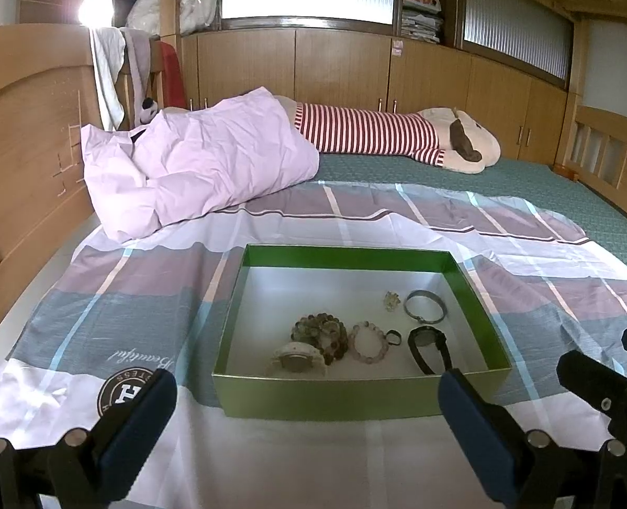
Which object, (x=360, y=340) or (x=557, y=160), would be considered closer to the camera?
(x=360, y=340)

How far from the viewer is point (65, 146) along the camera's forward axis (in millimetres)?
468

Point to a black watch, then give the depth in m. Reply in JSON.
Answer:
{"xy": [429, 347], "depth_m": 0.353}

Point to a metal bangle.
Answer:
(425, 304)

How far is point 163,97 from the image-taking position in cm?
96.2

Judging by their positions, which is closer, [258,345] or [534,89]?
[258,345]

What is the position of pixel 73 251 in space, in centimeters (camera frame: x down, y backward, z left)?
(-1.6, -49.4, 46.0)

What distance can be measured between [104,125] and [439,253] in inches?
29.48

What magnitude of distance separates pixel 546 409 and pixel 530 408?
0.025 meters

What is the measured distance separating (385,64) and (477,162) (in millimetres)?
550

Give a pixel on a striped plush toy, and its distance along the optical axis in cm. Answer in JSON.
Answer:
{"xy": [390, 133], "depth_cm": 105.2}

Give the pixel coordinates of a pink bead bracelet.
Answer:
(366,339)

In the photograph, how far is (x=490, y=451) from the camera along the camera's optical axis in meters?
0.066

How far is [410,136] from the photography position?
104.9 cm

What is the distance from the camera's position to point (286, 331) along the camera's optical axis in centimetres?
37.7

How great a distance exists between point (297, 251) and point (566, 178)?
160.8 cm

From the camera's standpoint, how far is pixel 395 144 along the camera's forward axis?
1.057 m

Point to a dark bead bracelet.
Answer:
(322, 332)

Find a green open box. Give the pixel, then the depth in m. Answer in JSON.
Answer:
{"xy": [347, 400], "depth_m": 0.258}

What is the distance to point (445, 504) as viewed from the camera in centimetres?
20.0

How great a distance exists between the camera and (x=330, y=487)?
0.220 meters

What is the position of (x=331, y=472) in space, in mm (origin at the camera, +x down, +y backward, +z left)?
(188, -233, -16)

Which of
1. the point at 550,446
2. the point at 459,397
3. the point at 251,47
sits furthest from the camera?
the point at 251,47
